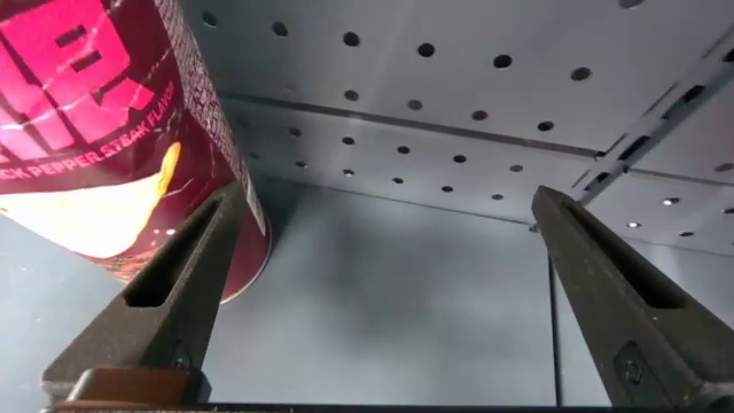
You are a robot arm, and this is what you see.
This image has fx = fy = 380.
Relative to the camera, the surface at (320, 289) sits at a depth of 185 mm.
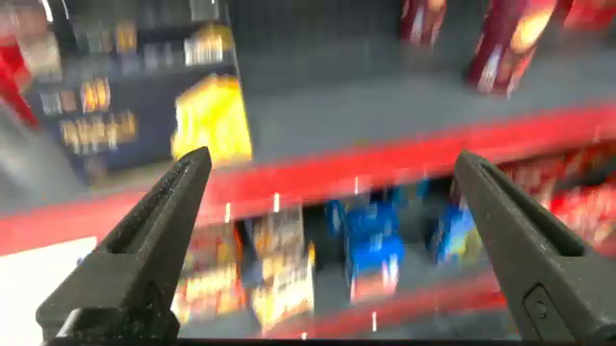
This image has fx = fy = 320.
Relative to the camera, the surface at (255, 172) sits at a depth of 312 mm.
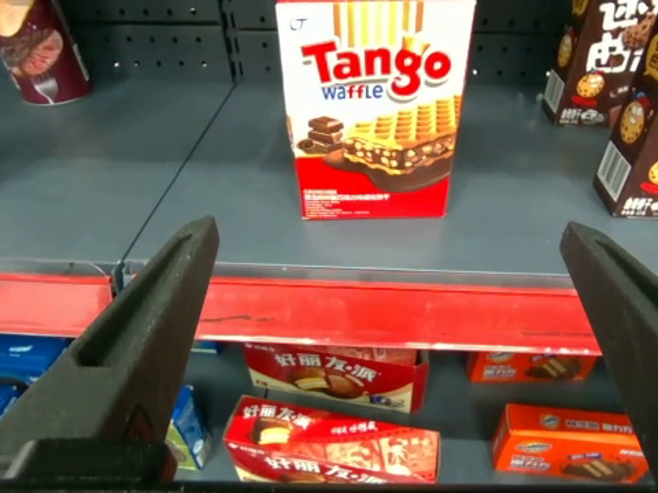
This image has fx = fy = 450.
Relative to the camera, the surface at (647, 73) sits at a depth of 229 mm.
